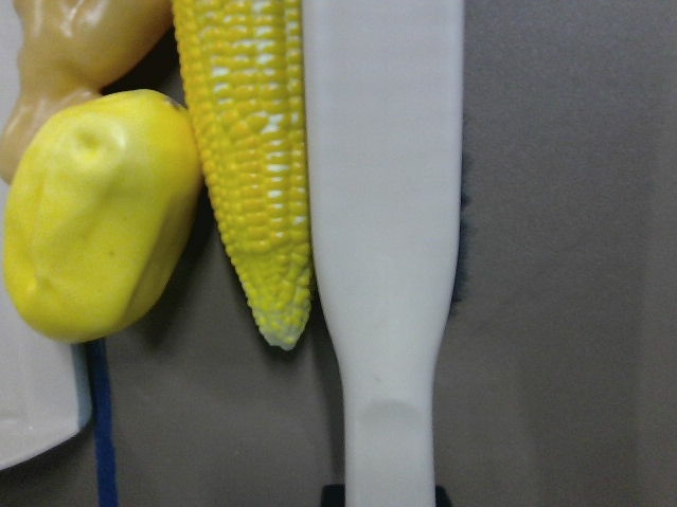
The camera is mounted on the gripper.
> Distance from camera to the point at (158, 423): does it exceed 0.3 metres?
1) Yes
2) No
2
